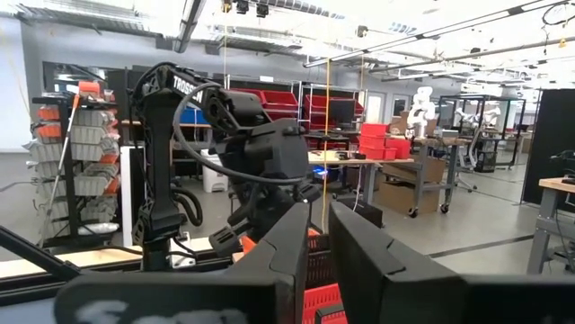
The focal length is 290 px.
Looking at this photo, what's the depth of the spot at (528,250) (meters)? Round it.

2.61 m

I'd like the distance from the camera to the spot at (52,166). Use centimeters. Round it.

199 cm

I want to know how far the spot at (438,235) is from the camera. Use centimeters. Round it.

281 cm

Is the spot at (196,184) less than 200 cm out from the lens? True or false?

False

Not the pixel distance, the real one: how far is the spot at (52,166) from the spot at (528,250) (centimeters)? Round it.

394 cm

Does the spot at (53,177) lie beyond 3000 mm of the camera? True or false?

False

